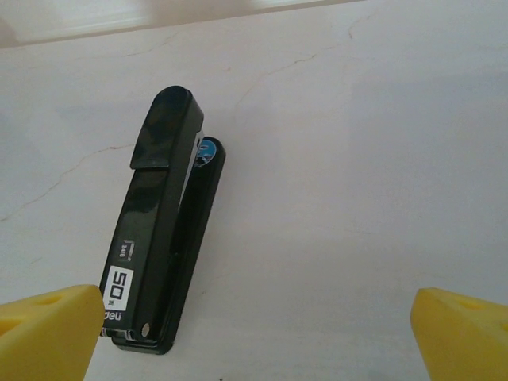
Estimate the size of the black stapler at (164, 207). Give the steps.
Physical span ≈ 14.5 cm
Edges: (125, 348), (194, 100)
Span in pixels = √((194 - 125)² + (348 - 100)²) = 257 px
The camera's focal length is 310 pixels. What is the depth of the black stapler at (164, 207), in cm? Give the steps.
Depth = focal length · physical span / span in pixels = 310 · 14.5 / 257 = 17.5 cm
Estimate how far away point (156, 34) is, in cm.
39.9
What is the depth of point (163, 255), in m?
0.160
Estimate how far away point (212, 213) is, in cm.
20.6
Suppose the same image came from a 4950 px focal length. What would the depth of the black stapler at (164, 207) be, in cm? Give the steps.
Depth = focal length · physical span / span in pixels = 4950 · 14.5 / 257 = 279.3 cm
